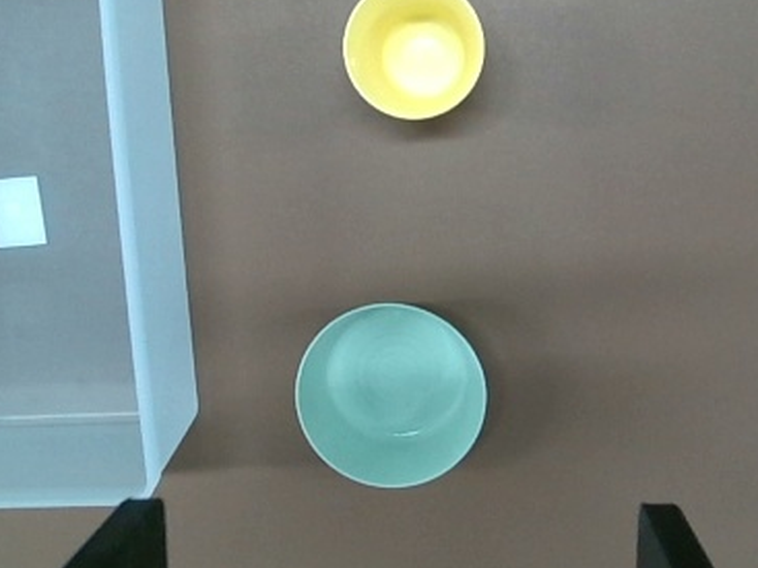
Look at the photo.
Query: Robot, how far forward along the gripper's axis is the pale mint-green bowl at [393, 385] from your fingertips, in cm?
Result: Around 37.4 cm.
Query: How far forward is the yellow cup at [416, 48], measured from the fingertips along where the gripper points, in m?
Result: Around 0.360 m.
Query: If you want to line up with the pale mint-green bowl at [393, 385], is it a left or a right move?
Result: Left.
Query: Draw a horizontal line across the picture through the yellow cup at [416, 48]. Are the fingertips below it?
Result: Yes.
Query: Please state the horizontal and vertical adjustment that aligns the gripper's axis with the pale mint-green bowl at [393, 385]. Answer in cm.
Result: Left: 3.3 cm, down: 8.8 cm.
